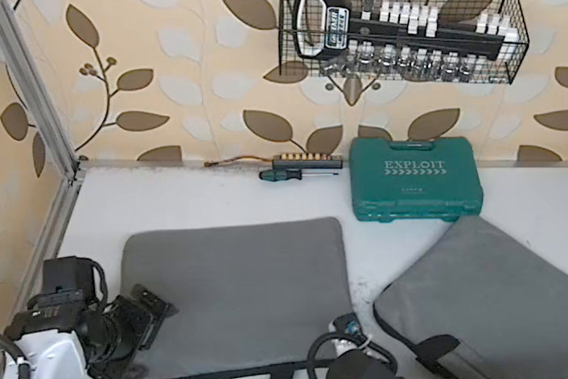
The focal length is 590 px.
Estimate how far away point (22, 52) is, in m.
1.049
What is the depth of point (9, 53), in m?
1.032
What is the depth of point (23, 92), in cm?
110.1
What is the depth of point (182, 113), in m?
1.180
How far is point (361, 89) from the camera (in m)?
1.133
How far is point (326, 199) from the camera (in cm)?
115.2
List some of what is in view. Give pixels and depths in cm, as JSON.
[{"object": "black socket rail set", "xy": [327, 20], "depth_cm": 85.5}, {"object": "green tool case", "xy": [435, 181], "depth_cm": 114.8}, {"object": "red black cable", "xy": [264, 158], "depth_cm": 125.1}, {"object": "black screwdriver bit holder", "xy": [286, 167], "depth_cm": 121.4}]
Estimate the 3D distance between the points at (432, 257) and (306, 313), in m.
0.256
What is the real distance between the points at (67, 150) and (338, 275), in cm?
63.8
